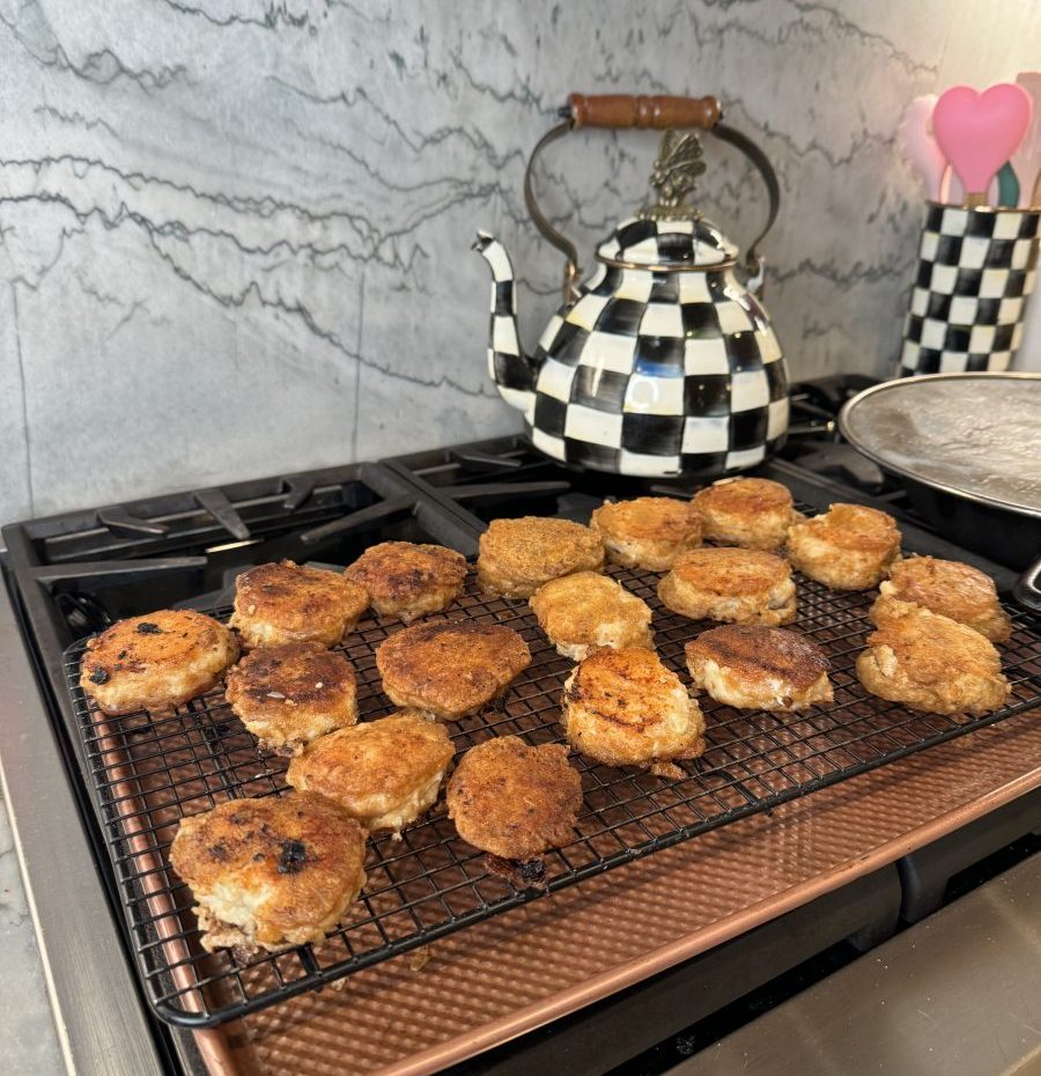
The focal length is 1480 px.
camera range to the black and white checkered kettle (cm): 100.5
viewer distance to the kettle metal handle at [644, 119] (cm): 107.9
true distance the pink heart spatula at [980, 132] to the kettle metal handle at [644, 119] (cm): 28.1
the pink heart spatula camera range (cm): 115.8
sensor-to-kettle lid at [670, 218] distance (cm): 102.0
